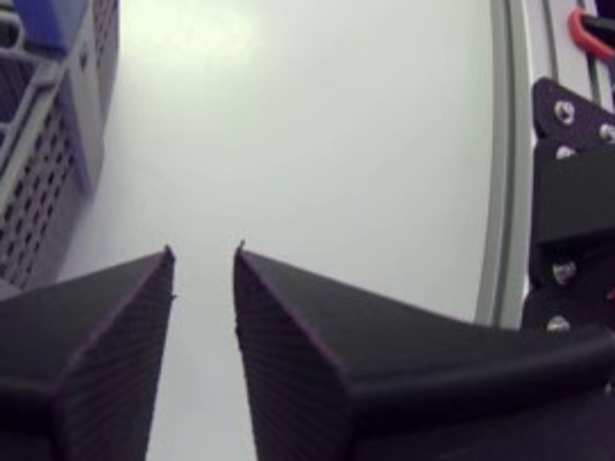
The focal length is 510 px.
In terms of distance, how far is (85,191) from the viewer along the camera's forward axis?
209mm

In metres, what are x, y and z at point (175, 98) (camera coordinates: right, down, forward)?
(-0.065, -0.065, 0.242)

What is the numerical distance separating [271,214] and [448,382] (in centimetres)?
20.3

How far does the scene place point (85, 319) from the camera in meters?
0.061

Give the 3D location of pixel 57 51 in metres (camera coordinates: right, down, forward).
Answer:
(-0.064, -0.046, 0.116)

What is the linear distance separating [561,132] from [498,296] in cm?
9.4

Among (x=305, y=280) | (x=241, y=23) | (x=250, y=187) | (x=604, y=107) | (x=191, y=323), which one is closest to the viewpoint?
(x=305, y=280)

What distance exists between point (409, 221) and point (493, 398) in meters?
0.225

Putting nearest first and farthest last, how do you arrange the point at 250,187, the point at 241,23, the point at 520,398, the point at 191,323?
1. the point at 520,398
2. the point at 191,323
3. the point at 250,187
4. the point at 241,23

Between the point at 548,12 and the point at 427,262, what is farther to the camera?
the point at 548,12

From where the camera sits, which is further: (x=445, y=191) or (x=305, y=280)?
(x=445, y=191)

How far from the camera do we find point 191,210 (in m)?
0.232

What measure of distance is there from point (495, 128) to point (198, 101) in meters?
0.179

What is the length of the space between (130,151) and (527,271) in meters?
0.200

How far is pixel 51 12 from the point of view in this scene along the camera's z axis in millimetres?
104

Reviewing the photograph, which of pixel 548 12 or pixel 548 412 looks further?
pixel 548 12

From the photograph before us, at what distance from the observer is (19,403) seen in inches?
1.51

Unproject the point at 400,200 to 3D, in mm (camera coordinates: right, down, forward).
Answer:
(49, -14, 268)

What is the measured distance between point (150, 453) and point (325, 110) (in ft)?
0.620

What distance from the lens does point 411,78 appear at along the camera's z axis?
0.954 ft

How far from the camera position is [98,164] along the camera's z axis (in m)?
0.207

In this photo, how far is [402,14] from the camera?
303 millimetres

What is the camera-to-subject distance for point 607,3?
1.500 meters
